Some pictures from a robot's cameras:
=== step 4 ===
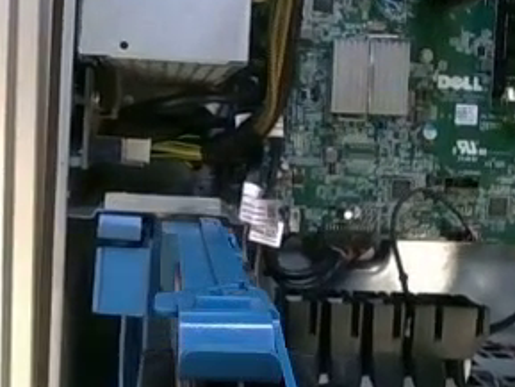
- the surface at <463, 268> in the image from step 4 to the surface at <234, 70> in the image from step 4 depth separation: 16.5cm
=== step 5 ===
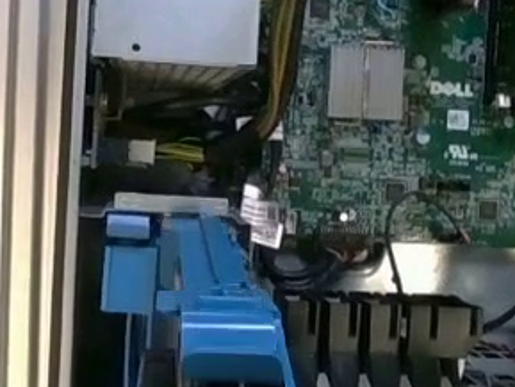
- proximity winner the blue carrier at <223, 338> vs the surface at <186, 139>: The blue carrier at <223, 338>
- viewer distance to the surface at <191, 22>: 26.0cm
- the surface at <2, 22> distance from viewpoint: 40.9cm
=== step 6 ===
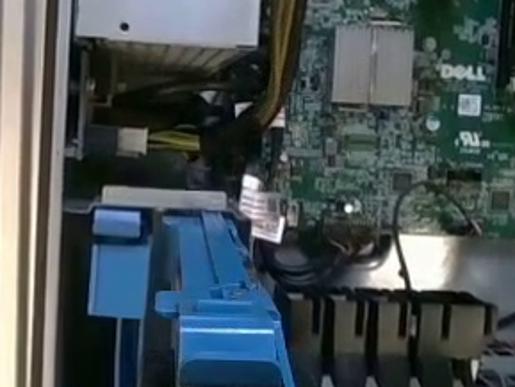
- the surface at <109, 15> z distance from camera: 23.1cm
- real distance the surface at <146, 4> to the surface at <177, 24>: 1.2cm
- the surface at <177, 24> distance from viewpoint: 23.5cm
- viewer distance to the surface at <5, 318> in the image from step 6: 40.2cm
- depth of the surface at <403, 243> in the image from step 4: 43.8cm
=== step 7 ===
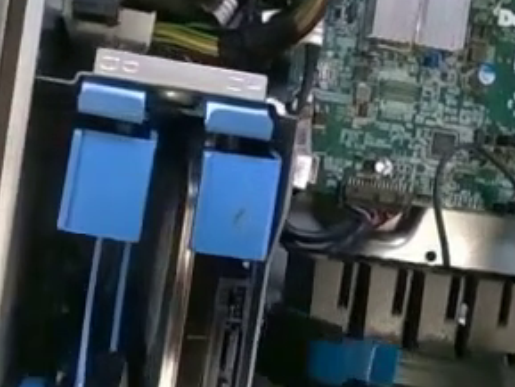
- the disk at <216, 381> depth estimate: 19.1cm
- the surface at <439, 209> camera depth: 31.5cm
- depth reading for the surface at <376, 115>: 33.4cm
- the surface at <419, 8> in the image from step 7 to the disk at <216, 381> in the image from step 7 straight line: 20.8cm
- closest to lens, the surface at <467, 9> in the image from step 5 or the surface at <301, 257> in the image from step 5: The surface at <467, 9> in the image from step 5
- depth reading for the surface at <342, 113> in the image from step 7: 33.0cm
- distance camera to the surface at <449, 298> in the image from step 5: 38.7cm
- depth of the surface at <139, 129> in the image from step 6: 29.9cm
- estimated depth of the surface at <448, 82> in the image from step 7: 34.0cm
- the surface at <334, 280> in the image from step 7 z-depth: 25.7cm
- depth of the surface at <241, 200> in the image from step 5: 38.4cm
